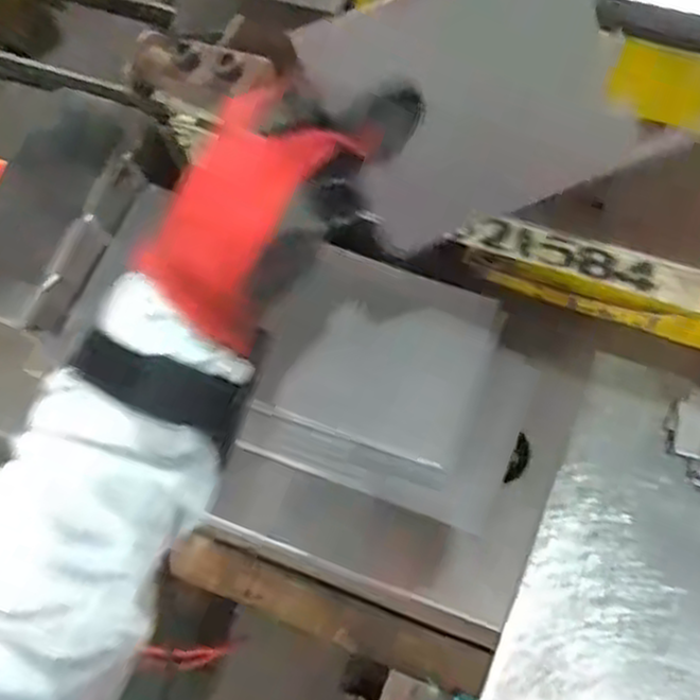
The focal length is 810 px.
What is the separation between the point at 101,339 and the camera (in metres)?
0.329

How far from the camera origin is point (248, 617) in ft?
4.245

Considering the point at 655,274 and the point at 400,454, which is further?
the point at 400,454

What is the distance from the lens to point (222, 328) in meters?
0.328

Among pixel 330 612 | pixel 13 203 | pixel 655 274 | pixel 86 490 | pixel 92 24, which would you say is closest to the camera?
pixel 86 490

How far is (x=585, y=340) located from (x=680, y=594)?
18.1 centimetres

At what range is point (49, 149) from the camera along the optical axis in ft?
1.790

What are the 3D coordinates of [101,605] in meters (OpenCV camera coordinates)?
(-0.091, 0.094, 0.325)

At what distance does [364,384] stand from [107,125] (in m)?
0.240

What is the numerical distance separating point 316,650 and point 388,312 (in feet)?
2.946

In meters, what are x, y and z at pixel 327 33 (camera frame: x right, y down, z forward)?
(-0.009, -0.124, 0.315)

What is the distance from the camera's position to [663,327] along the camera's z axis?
0.542 meters

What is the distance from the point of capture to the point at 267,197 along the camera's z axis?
1.034 ft

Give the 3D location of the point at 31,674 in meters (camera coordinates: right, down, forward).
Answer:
(-0.112, 0.115, 0.315)

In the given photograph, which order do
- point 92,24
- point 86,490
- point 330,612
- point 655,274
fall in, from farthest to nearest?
point 330,612, point 92,24, point 655,274, point 86,490

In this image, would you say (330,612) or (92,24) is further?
(330,612)

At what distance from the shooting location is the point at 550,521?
1.768ft

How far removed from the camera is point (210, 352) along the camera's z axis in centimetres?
32.3

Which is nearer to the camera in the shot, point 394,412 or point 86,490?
point 86,490

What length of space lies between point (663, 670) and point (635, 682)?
1.9cm

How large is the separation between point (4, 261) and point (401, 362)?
25.3cm

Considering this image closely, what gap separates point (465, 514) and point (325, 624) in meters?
0.809

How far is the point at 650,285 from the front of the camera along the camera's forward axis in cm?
48.3
